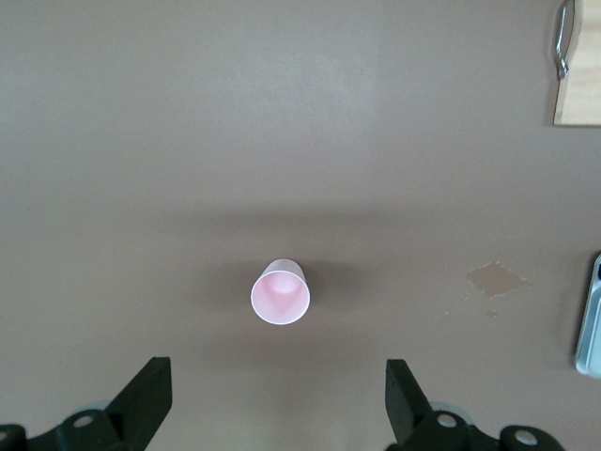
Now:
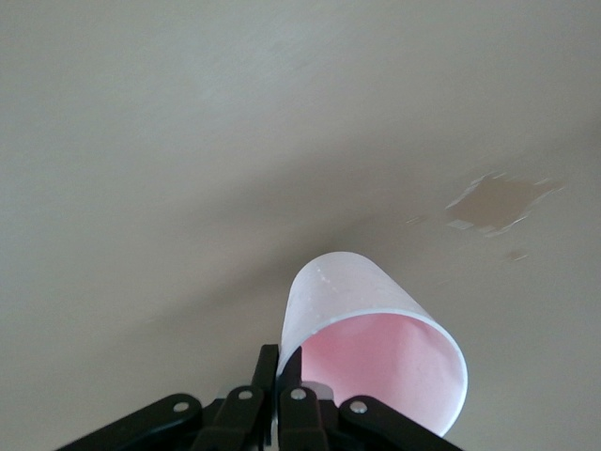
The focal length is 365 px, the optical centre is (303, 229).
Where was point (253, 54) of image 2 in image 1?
[407, 150]
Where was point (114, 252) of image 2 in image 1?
[280, 216]
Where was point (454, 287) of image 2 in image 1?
[451, 318]
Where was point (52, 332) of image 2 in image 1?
[219, 244]
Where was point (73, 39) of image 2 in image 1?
[324, 104]
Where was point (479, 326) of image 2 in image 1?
[455, 347]
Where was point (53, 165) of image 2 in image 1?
[277, 157]
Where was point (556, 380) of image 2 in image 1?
[484, 401]
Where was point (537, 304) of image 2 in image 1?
[492, 349]
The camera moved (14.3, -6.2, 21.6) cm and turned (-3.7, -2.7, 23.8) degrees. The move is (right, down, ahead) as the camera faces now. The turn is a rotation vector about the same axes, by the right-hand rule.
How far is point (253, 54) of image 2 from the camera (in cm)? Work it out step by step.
Match in image 1: (407, 150)
Lens distortion: small
With the camera's turn undone = (407, 150) rotated by (3.7, 2.7, -23.8) degrees = (380, 84)
Disparity in x = 380 - 253 = 127 px
Pixels from centre = 380 - 303 = 77 px
Depth = (focal length * move right - pixels from centre * move ahead) / disparity = (365 * 14.3 - 77 * 21.6) / 127 = (5219.5 - 1663.2) / 127 = 3556.3 / 127 = 28.0 cm
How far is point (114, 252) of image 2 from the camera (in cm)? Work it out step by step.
Match in image 1: (280, 216)
Lens distortion: small
With the camera's turn undone = (280, 216) rotated by (3.7, 2.7, -23.8) degrees = (289, 200)
Disparity in x = 289 - 114 = 175 px
Pixels from centre = 289 - 303 = -14 px
Depth = (focal length * move right - pixels from centre * move ahead) / disparity = (365 * 14.3 - (-14) * 21.6) / 175 = (5219.5 - (-302.4)) / 175 = 5521.9 / 175 = 31.6 cm
